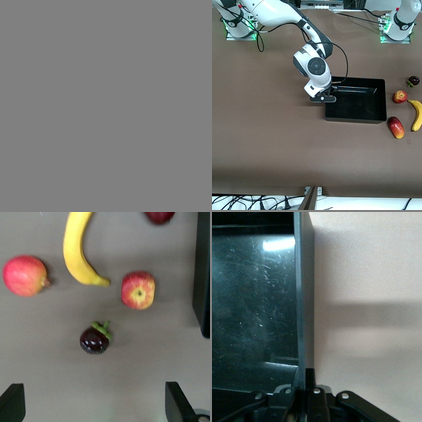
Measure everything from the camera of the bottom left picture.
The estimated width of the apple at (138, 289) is 5.9 cm.
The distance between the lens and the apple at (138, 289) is 42.4 cm.
